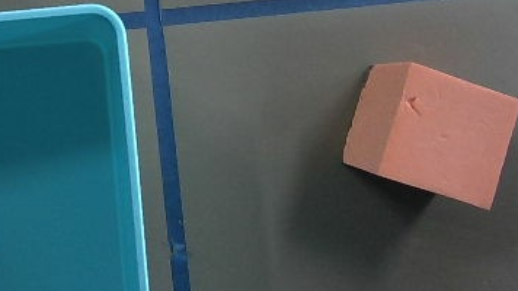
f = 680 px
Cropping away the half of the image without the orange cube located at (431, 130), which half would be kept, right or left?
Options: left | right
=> right
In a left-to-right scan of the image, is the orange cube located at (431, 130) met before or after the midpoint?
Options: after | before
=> after
